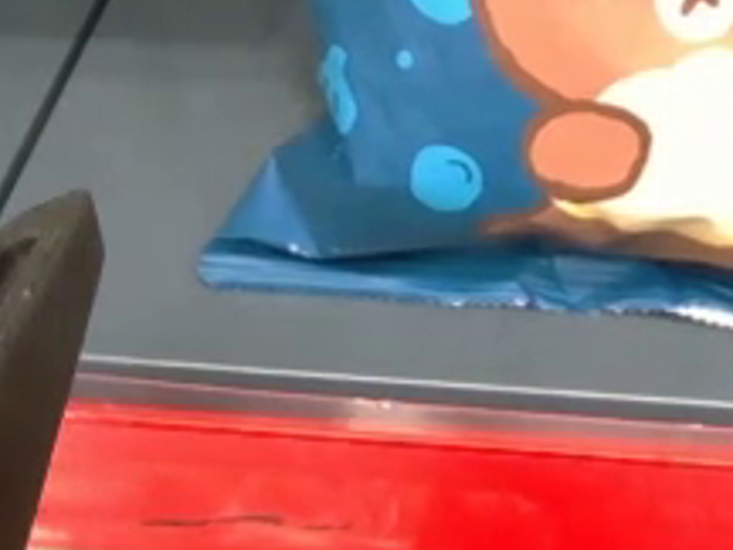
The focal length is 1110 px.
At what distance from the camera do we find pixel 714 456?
203mm

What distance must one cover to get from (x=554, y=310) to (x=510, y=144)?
48 millimetres

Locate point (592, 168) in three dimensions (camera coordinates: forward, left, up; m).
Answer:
(0.187, -0.039, 0.018)

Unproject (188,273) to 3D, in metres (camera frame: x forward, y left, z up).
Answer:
(0.245, 0.037, 0.000)

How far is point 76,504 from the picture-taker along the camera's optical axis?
233 mm

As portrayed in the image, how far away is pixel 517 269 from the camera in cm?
22.7

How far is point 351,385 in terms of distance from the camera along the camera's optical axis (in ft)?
0.717

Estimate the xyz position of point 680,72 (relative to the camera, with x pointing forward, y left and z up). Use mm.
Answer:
(177, -51, 33)

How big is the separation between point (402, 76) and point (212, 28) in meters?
0.125

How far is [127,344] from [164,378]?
0.013m

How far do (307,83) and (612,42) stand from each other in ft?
0.398

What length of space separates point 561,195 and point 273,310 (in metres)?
0.071

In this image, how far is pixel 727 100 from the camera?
0.582 ft

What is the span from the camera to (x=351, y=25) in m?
0.196

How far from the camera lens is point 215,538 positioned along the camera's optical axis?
23.1cm

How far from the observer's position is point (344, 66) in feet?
0.660

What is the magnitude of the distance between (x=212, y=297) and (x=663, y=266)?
0.307ft

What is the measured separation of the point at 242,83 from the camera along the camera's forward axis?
0.286 meters
